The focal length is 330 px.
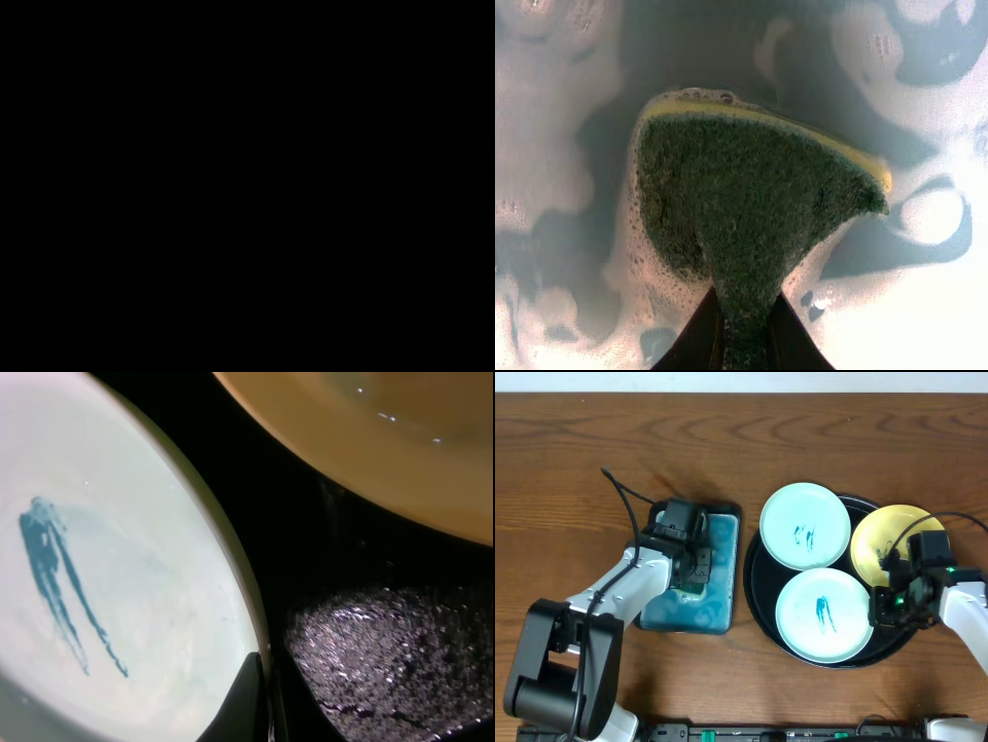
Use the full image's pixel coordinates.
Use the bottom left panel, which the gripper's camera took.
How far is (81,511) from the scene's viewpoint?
116mm

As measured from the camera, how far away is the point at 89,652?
141mm

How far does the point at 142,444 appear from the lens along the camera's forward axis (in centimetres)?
9.9

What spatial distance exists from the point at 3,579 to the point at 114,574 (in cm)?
6.0

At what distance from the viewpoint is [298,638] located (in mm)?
115

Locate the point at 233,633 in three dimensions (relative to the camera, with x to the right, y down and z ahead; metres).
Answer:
(-0.004, 0.025, 0.109)

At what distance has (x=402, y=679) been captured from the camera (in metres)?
0.106

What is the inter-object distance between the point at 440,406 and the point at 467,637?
65mm

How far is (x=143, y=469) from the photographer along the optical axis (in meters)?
0.102

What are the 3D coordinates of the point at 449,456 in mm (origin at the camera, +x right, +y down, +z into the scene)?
(47, -23, 74)

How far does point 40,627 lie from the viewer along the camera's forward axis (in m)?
0.146

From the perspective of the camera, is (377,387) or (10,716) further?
(10,716)

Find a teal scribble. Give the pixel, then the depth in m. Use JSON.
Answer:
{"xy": [41, 554], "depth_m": 0.130}

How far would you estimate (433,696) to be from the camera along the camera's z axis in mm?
104

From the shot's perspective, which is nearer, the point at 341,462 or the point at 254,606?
the point at 341,462

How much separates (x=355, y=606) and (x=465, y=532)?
0.140 ft

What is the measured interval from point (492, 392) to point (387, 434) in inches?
0.86
